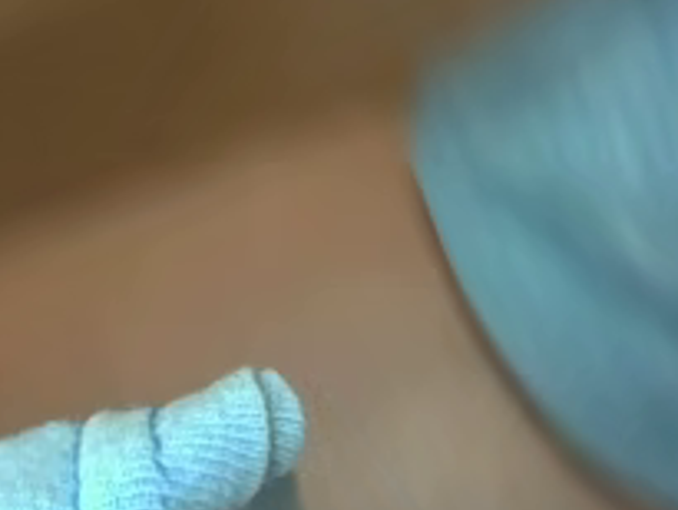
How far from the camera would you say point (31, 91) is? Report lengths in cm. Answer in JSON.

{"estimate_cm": 36.8}

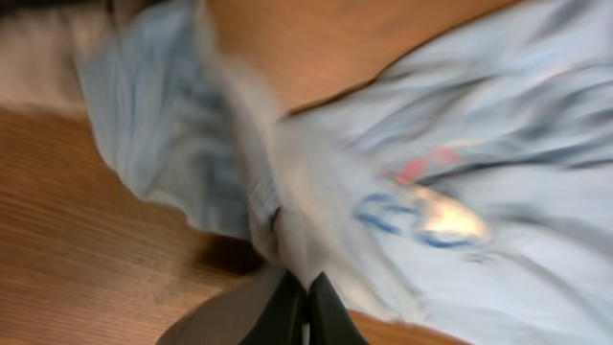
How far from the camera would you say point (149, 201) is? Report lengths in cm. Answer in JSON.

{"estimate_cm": 19.3}

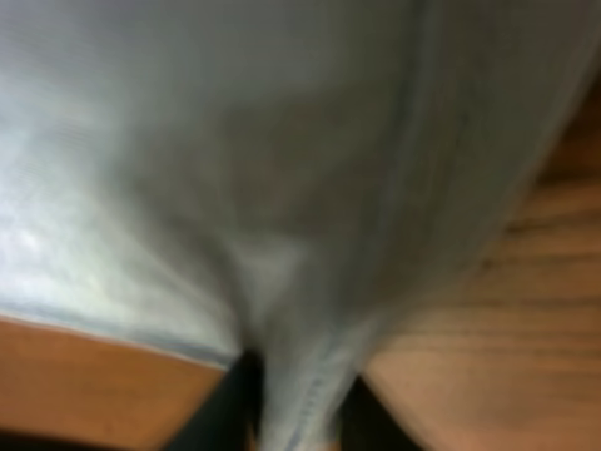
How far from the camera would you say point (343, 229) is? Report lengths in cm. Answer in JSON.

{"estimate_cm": 6.6}

